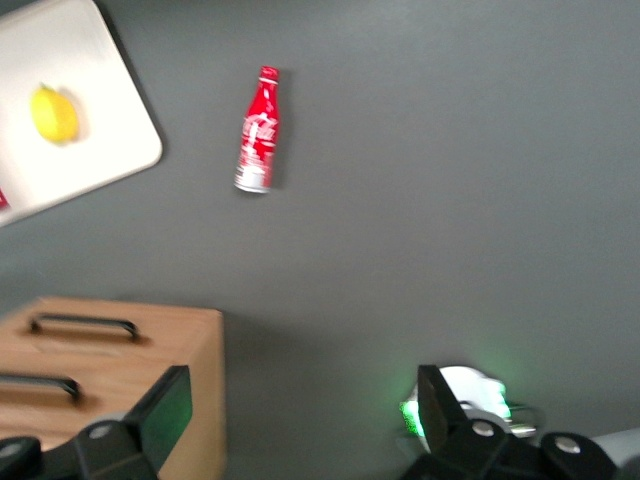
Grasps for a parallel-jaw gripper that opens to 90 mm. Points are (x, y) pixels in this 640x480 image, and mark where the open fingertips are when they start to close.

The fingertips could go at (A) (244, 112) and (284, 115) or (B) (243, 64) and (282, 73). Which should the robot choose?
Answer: A

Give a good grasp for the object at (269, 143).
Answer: [[240, 126], [284, 135]]

